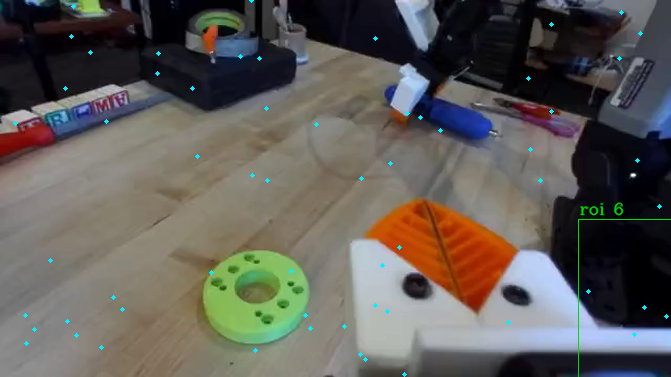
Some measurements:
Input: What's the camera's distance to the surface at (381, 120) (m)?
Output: That's 0.68 m.
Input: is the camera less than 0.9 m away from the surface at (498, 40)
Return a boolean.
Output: false
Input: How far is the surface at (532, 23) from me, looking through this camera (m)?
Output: 1.62 m or so.
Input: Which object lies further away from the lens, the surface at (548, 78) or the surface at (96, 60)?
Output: Looks like the surface at (96, 60).
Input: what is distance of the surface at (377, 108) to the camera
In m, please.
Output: Around 0.72 m.
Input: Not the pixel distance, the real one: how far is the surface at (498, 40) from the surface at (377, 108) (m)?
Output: Roughly 1.18 m in a straight line.
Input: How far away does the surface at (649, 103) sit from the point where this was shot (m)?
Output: About 0.32 m.
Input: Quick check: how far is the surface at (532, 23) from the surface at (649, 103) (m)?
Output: The distance is about 1.57 m.
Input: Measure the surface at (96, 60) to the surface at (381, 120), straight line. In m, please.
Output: roughly 2.84 m
